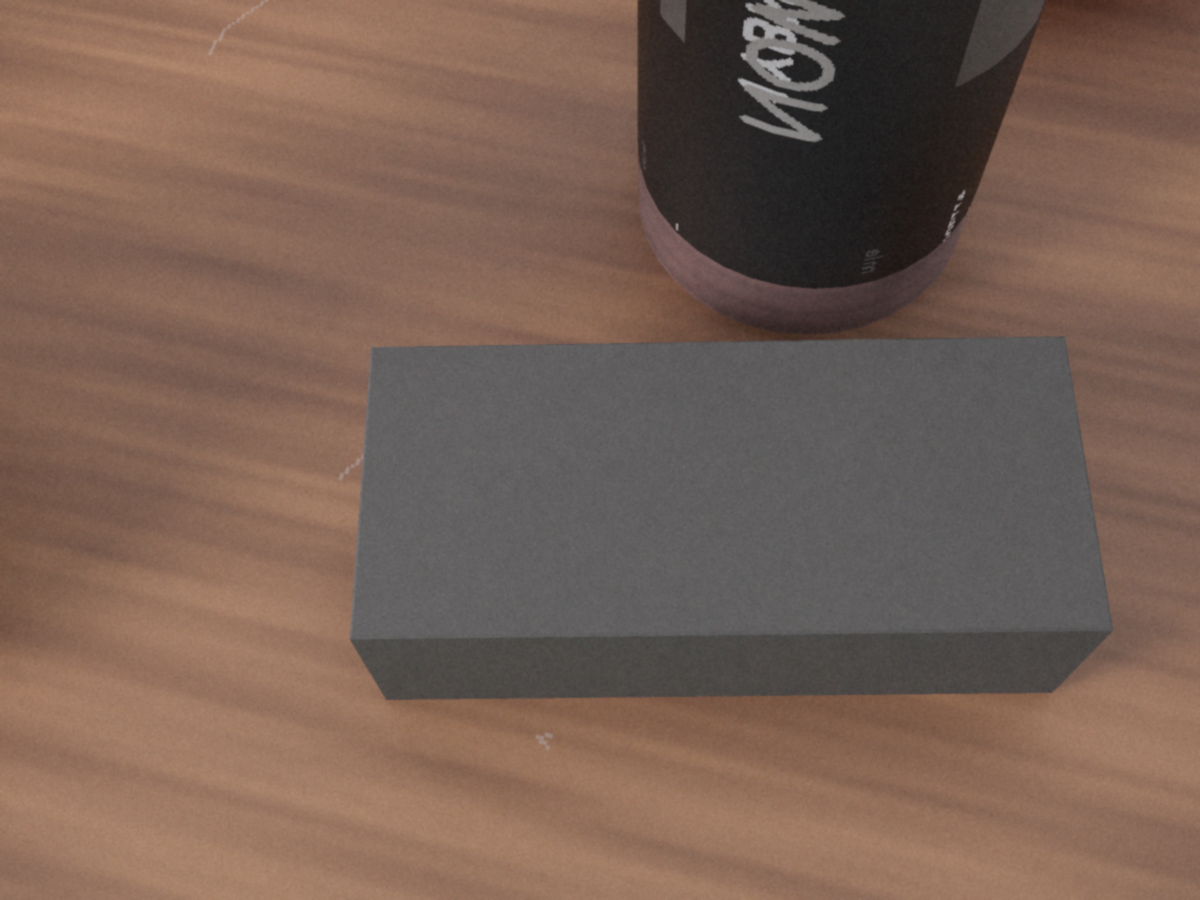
What's the distance to point x=1005, y=838 from the camera position?

20.5 centimetres

please estimate depth for point x=107, y=353

24.3 centimetres

Estimate the true distance between point x=657, y=405 and the block @ x=725, y=520.

2.0 centimetres

Which is nearer to us in this shot, point x=1092, y=337 or the block @ x=725, y=520?

the block @ x=725, y=520

How far does point x=107, y=353 sit from point x=342, y=490?

5.0 centimetres

please estimate depth for point x=239, y=622

22.2 centimetres

How far away does point x=657, y=405 sit from the point where this was shot?

20.1 centimetres

If you measured straight from point x=239, y=622 to point x=1005, y=838 with a ruler, what would you get?

12.0 centimetres

